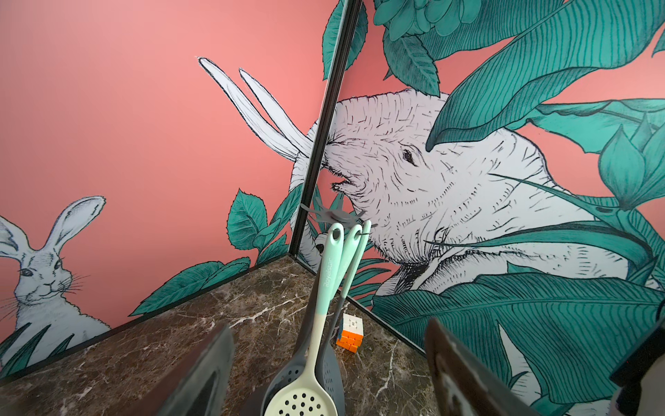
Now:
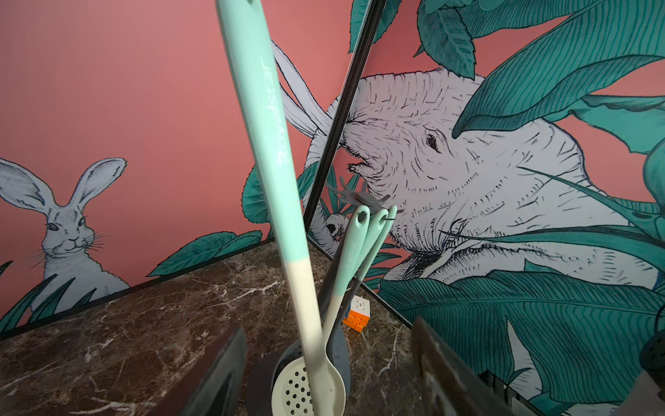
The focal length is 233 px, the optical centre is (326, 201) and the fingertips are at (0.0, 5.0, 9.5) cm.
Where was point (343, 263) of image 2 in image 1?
[322, 282]
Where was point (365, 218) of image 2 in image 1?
[340, 235]
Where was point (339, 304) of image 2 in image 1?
[323, 322]
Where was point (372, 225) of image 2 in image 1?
[347, 242]
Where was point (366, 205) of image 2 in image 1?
[340, 222]
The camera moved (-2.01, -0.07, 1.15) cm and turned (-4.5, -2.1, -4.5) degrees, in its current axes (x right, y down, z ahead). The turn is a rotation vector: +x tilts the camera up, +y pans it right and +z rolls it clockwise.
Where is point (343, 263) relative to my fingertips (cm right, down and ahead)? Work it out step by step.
Same point in image 1: (322, 282)
Lens distortion: small
Without the rotation = (322, 282) rotated by (4.5, 2.1, 4.5) degrees = (325, 262)
Parallax in x = 325 - 343 = -18 px
Pixels from centre = 325 - 326 = -1 px
Depth = (focal length × move right - pixels from centre × move ahead) / parallax = (233 × (-2.01) - (-1) × 1.15) / (-18) = (-468.33 - (-1.15)) / (-18) = -467.18 / (-18) = 26.0 cm
Right of the camera ≈ 1.8 cm
Down from the camera ≈ 6.5 cm
Offset = (right, down, depth) - fingertips = (1.8, 6.5, 26.0) - (0.0, 5.0, 9.5) = (1.8, 1.5, 16.5) cm
Would the fingertips close on that exact spot? no
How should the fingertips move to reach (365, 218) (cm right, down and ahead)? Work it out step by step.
Same point in image 1: (340, 235)
Lens distortion: small
Without the rotation = (340, 235) rotated by (4.5, 2.1, 4.5) degrees = (346, 218)
Parallax in x = 346 - 365 = -19 px
Pixels from centre = 346 - 326 = 20 px
Depth = (focal length × move right - pixels from centre × move ahead) / parallax = (233 × (-2.01) - 20 × 1.15) / (-19) = (-468.33 - 23) / (-19) = -491.33 / (-19) = 25.9 cm
Right of the camera = (x - centre x) × depth / focal length = (365 - 326) × 25.9 / 233 = 4.3 cm
Down from the camera = (y - centre y) × depth / focal length = (218 - 201) × 25.9 / 233 = 1.9 cm
Offset = (right, down, depth) - fingertips = (4.3, 1.9, 25.9) - (0.0, 5.0, 9.5) = (4.3, -3.1, 16.4) cm
Would the fingertips close on that exact spot? no
